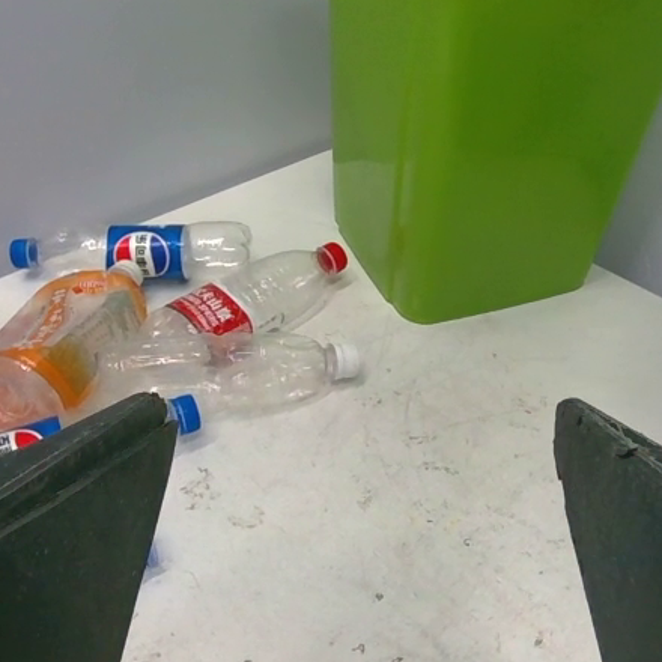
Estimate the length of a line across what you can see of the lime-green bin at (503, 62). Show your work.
Real size ≈ 30.2 cm
Opposite edges: (334, 144), (638, 144)
Size in the image = 638 − 334 = 304 px
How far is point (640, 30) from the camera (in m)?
0.513
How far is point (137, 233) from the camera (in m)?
0.639
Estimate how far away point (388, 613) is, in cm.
43.2
